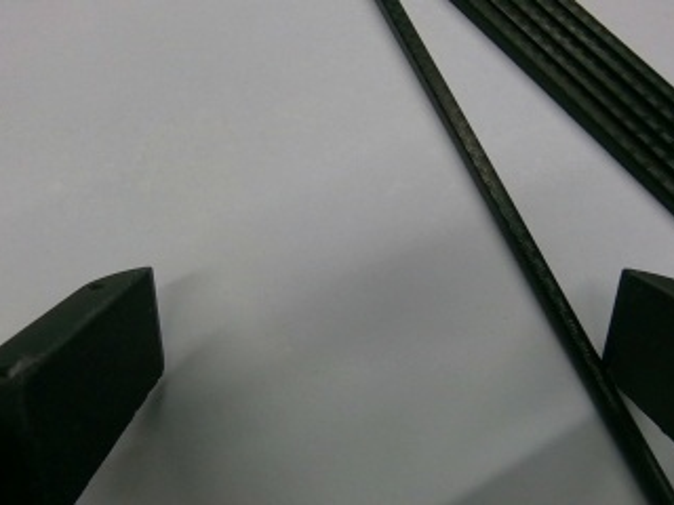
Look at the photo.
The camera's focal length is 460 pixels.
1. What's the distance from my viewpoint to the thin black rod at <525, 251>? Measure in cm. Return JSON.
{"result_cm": 11.1}
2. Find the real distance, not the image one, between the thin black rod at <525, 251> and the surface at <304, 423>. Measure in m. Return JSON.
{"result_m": 0.066}
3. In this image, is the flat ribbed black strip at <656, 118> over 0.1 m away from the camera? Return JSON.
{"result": true}
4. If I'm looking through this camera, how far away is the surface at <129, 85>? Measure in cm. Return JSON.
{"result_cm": 13.9}
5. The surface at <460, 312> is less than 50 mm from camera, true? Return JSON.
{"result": false}
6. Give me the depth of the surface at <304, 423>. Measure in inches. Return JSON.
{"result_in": 3.9}
